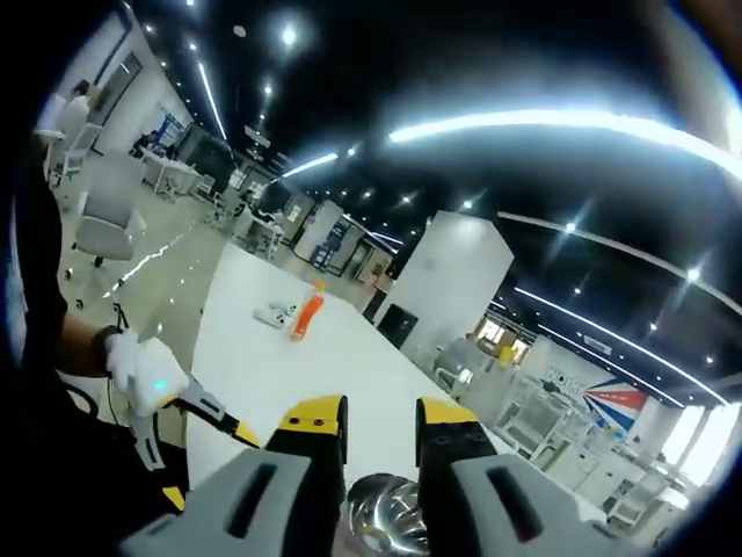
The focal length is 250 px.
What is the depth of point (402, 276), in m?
3.713
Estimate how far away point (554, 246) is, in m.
2.882
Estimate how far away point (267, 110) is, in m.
3.567
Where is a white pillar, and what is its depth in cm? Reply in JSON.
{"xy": [446, 284], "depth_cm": 313.2}
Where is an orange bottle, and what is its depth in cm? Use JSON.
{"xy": [315, 301], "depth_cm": 81.6}
